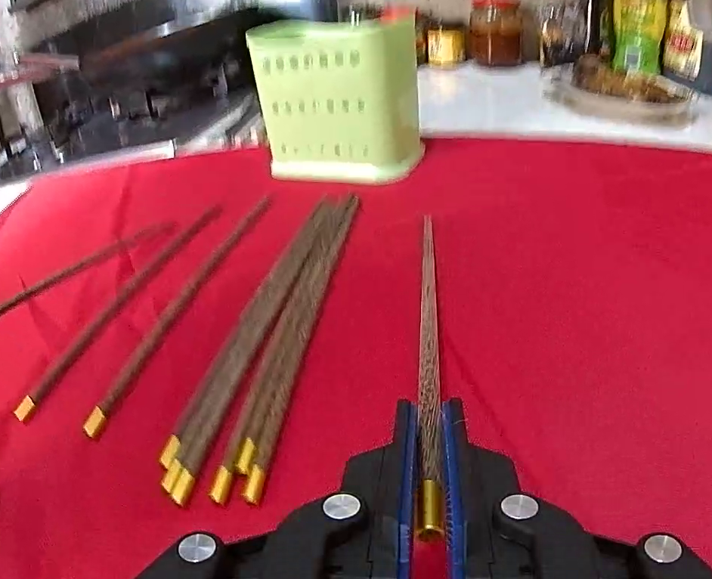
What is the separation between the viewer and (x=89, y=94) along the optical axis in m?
0.985

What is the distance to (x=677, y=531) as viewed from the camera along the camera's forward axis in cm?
13.1

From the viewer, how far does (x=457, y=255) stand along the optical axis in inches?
11.55

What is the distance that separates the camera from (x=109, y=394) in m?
0.235

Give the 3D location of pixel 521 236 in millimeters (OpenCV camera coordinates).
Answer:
(111, -37, 302)

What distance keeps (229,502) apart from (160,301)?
0.169m

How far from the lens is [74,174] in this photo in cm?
59.9

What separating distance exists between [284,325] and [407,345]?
0.070m

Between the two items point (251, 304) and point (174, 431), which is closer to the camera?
point (174, 431)

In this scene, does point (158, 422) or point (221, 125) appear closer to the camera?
point (158, 422)

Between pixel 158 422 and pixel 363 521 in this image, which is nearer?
pixel 363 521

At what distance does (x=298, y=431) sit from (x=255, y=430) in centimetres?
2.0

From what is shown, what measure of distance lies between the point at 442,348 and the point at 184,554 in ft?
0.614

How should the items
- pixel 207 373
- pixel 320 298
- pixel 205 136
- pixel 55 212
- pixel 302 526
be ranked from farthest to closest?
pixel 205 136 → pixel 55 212 → pixel 320 298 → pixel 207 373 → pixel 302 526

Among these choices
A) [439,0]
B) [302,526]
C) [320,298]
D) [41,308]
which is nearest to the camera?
[302,526]

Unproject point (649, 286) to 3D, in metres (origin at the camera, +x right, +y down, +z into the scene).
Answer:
(0.176, -0.002, 0.241)

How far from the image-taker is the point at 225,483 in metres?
0.185

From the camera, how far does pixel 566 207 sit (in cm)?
32.4

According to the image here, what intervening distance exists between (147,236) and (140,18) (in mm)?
819

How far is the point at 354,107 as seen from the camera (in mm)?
366

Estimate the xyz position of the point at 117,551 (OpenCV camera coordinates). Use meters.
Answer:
(-0.112, 0.114, 0.166)

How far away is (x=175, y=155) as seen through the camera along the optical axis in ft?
1.811

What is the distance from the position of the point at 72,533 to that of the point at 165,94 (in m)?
0.722
